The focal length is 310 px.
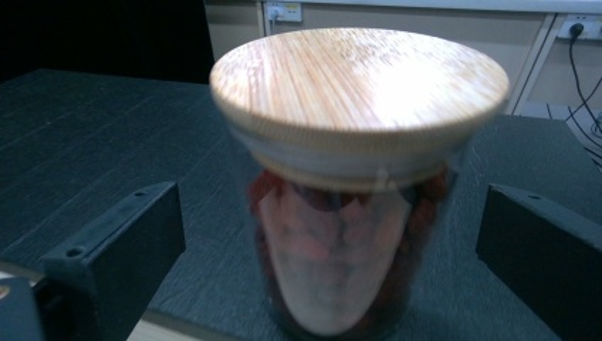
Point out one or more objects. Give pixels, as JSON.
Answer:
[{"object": "glass jar", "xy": [341, 262]}, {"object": "round wooden lid", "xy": [359, 78]}]

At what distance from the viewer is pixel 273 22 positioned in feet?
5.619

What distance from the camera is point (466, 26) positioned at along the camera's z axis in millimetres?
1408

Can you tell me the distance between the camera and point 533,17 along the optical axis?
4.289ft

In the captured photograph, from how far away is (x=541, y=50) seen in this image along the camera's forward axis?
1.364 metres

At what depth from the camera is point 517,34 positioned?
1.365 metres

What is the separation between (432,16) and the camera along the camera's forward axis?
1.430 metres
